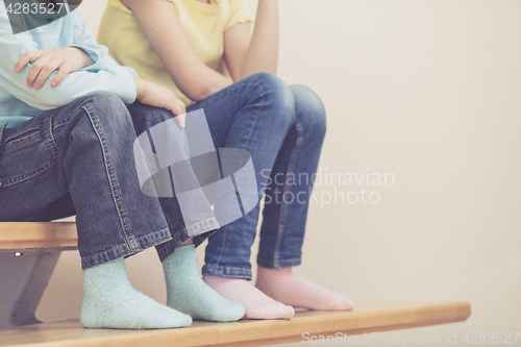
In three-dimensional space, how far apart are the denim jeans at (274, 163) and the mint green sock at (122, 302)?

41.6 centimetres

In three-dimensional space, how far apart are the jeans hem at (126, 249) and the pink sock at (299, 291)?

41.6 centimetres

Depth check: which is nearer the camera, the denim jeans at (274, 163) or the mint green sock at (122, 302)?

the mint green sock

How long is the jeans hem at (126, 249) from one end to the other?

13.0 centimetres

